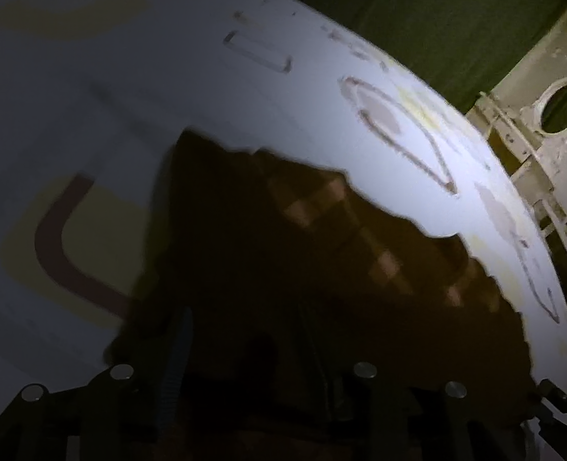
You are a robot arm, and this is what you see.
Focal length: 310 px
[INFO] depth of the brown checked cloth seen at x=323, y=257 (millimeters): 196
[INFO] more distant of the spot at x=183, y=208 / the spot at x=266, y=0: spot at x=266, y=0
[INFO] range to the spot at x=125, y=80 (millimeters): 234
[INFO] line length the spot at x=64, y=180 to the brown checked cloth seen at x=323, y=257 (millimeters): 166
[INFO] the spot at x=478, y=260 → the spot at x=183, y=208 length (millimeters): 324
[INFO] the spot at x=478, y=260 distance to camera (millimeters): 314
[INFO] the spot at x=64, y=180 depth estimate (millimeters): 151
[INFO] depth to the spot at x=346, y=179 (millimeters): 262
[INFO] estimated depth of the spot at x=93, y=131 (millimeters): 186
